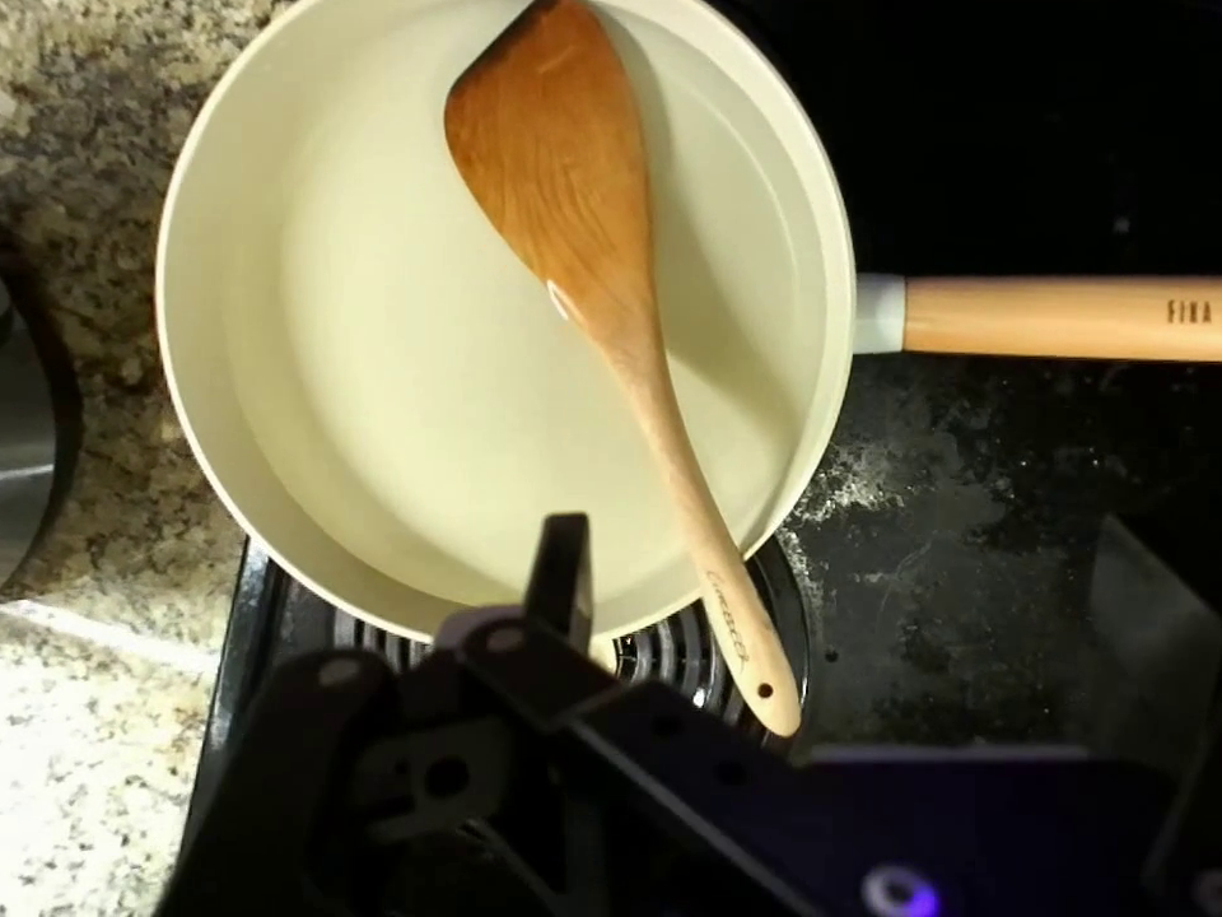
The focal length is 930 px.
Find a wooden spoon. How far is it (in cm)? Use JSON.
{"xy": [542, 125], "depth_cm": 40.1}
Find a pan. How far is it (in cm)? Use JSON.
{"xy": [400, 403], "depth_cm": 43.8}
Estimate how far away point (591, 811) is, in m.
0.096
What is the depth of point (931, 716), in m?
0.449
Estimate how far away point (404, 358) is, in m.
0.437
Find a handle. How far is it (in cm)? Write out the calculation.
Position in the image: (1193, 320)
Endpoints: (1064, 278), (1064, 357)
Apparent size = 357 - 278 = 79 px
Real size ≈ 3.1 cm
Distance from the camera = focal length * real size / apparent size = 930 * 3.1 / 79 = 36.5 cm
